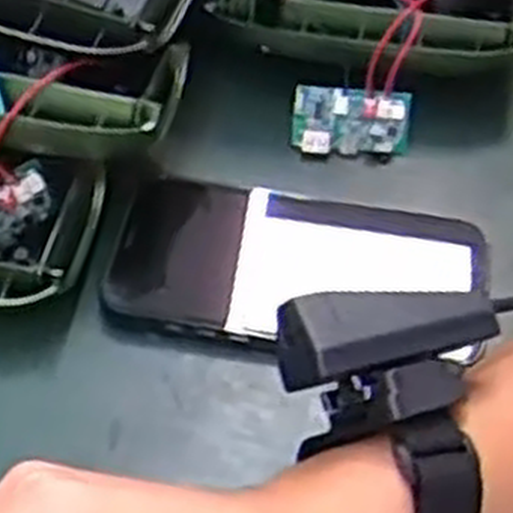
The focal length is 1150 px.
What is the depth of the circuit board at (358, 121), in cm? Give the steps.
Opposite edges: (290, 119), (409, 127)
Actual span ≈ 5.7 cm
Apparent span = sqrt((409 - 290)^2 + (127 - 119)^2) = 119 px
Distance = focal length * actual span / apparent span = 1150 * 5.7 / 119 = 55.1 cm
